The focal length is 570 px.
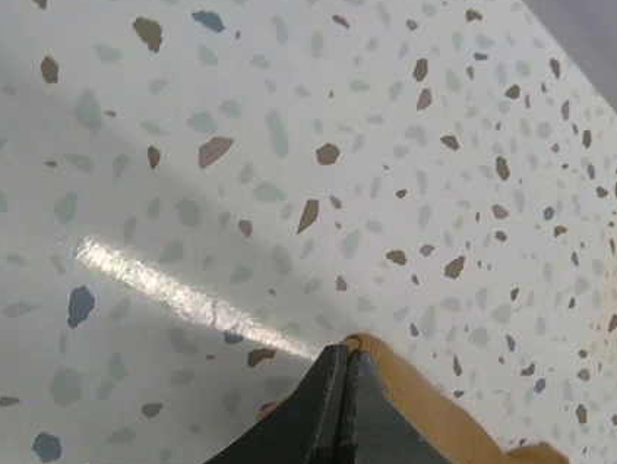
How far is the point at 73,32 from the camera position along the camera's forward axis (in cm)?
32.6

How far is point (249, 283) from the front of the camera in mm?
362

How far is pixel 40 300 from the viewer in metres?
0.308

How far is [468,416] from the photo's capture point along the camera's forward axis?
439 mm

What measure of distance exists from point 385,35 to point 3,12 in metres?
0.242

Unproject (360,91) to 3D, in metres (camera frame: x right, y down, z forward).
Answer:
(0.038, -0.100, 0.412)

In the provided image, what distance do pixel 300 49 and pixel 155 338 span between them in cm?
20.9

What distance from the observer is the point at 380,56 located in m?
0.423

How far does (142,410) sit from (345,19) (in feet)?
0.949

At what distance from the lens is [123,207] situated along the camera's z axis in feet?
1.084

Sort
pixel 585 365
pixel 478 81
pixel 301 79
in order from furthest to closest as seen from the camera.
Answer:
pixel 585 365, pixel 478 81, pixel 301 79

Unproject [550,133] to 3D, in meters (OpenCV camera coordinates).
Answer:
(0.225, -0.092, 0.513)

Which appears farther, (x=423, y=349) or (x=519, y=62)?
(x=519, y=62)

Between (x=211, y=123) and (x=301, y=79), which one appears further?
(x=301, y=79)

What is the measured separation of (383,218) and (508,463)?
23.6 cm

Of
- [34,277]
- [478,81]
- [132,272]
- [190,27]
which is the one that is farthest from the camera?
[478,81]

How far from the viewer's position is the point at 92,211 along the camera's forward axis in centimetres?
32.3

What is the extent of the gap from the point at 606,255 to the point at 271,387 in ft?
1.242

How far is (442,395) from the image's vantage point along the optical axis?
0.427 metres

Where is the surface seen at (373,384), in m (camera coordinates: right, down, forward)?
(0.013, 0.030, 0.111)

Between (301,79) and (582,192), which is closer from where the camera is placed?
(301,79)

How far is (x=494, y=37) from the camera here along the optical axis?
1.589ft

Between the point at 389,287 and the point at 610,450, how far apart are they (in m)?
0.327
